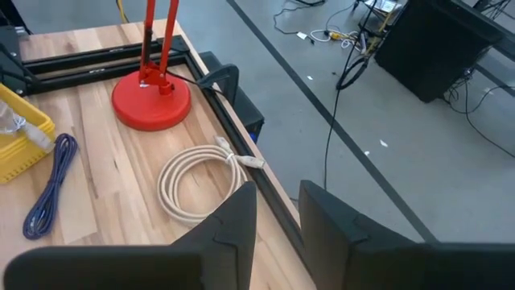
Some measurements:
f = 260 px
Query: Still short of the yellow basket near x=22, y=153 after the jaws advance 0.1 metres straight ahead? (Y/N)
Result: Y.
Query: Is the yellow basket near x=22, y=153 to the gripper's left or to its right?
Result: Left.
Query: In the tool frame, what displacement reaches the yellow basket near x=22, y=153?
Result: Left 0.353 metres, down 0.087 metres and forward 0.256 metres.
